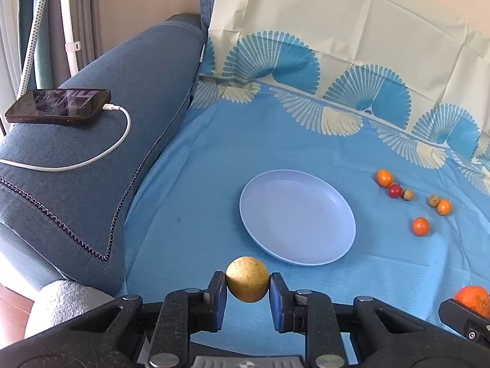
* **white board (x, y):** not found
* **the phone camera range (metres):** 0.293
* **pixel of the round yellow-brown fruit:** column 247, row 279
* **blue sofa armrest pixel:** column 81, row 173
